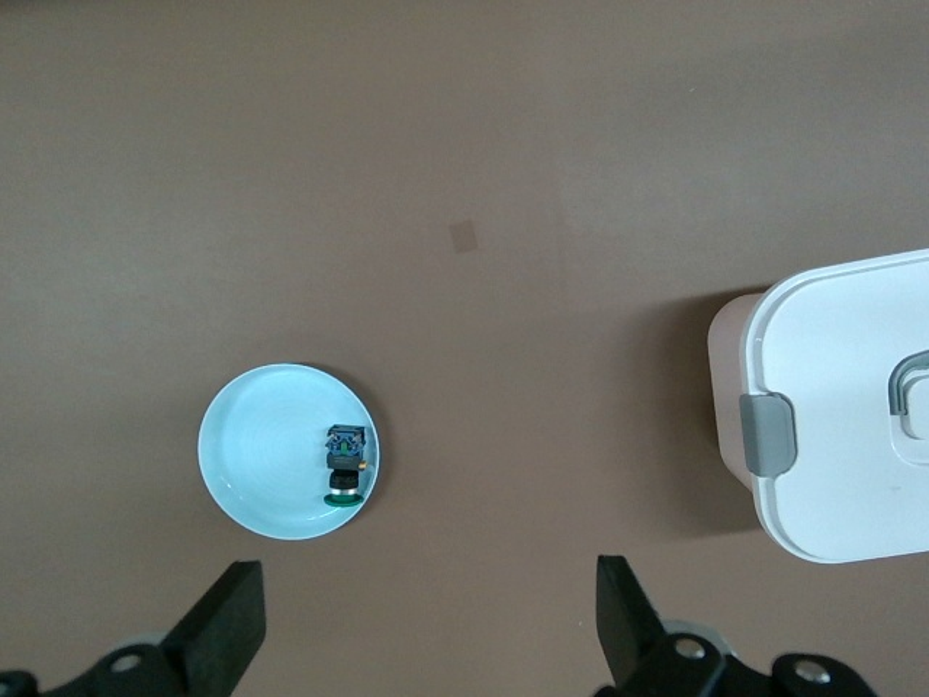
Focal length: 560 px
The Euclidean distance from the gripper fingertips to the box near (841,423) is 39.0 centimetres.
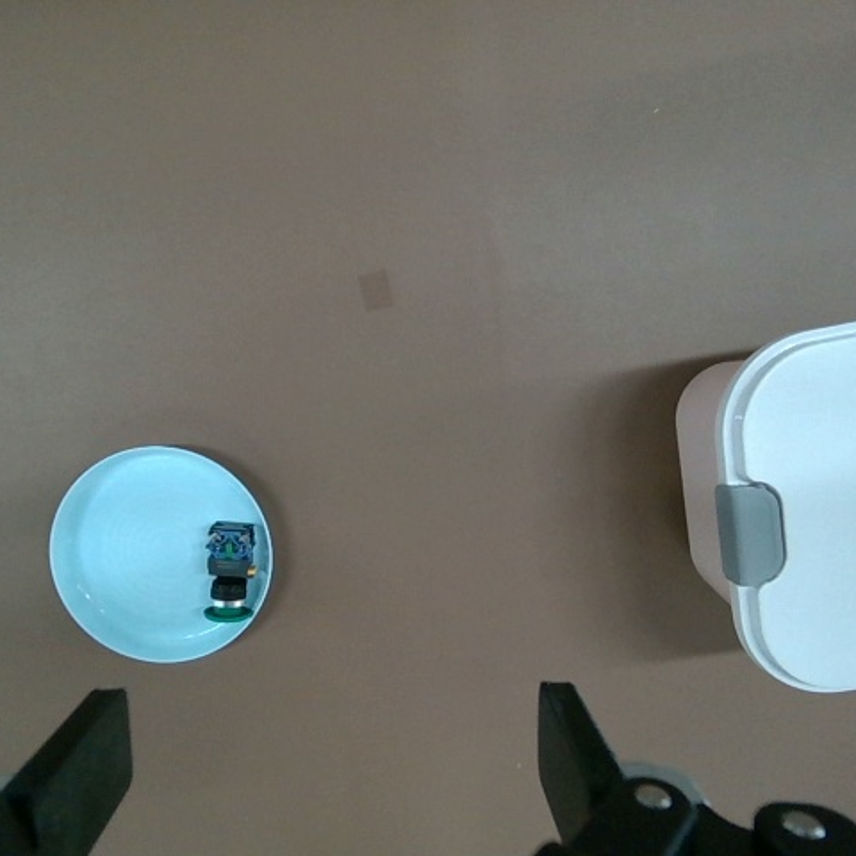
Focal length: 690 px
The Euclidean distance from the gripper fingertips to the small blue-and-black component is 41.0 centimetres.
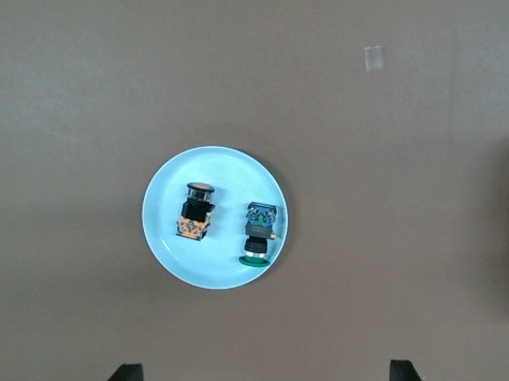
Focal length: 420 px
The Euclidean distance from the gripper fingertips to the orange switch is 36.8 centimetres.
